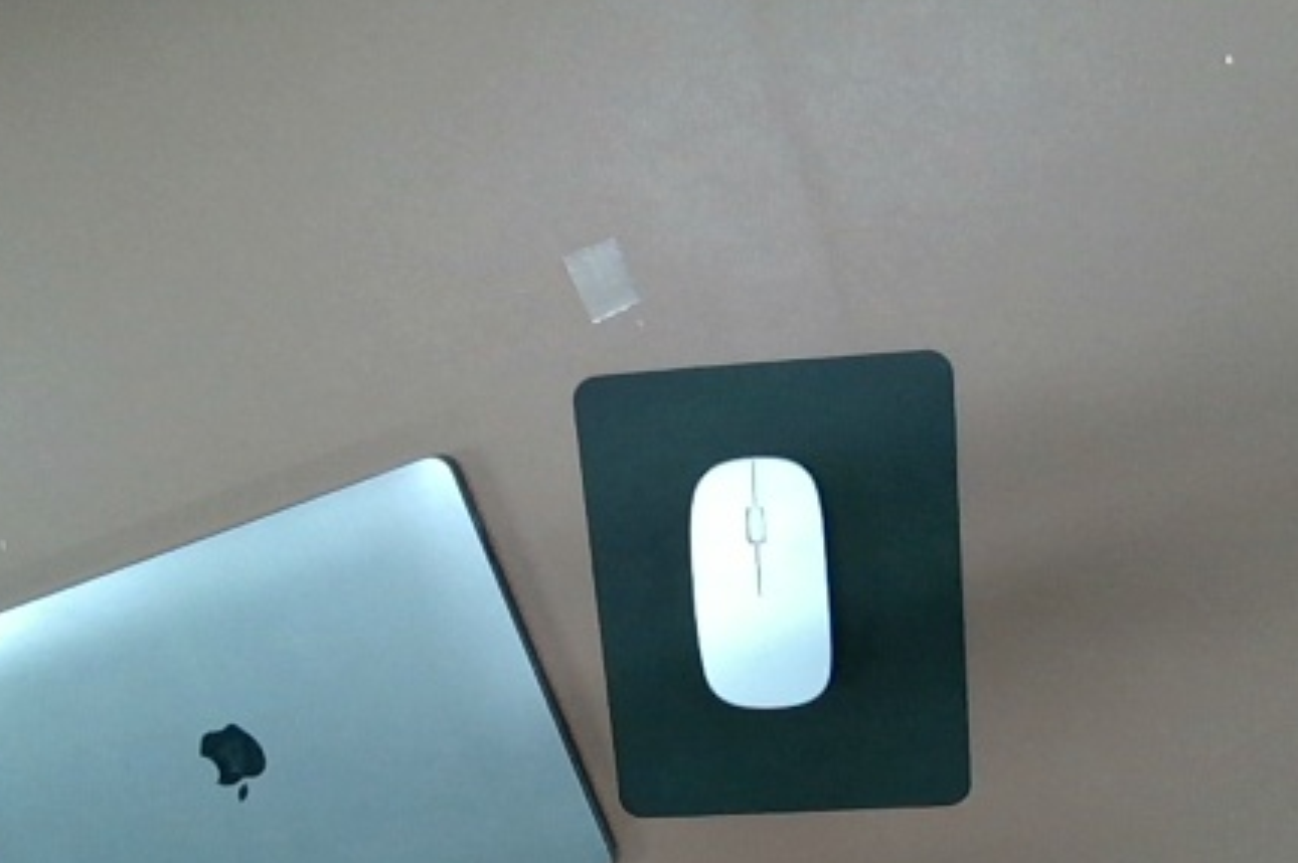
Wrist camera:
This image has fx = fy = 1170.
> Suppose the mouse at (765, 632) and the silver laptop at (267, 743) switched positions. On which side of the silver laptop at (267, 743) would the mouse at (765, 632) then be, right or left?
Left.
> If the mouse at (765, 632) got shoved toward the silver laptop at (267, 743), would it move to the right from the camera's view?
No.
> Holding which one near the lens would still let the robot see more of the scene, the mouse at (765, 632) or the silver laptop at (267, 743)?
The mouse.
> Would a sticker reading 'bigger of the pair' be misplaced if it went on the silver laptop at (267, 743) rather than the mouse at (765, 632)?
No.
